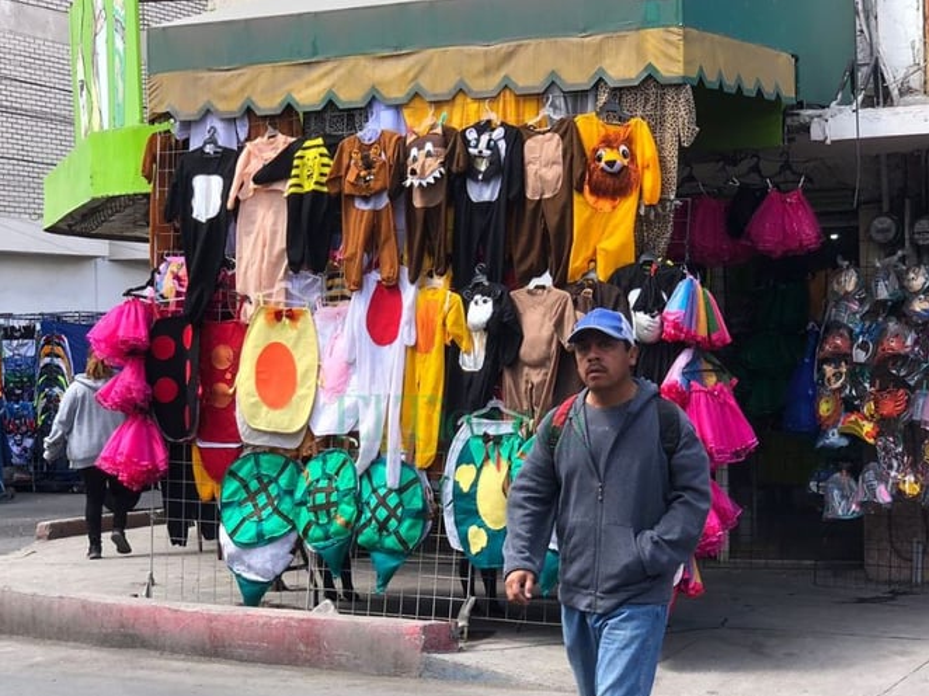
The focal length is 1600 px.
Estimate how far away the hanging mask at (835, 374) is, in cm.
1081.2
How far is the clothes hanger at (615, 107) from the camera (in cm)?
905.5
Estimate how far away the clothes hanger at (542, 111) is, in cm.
931.2
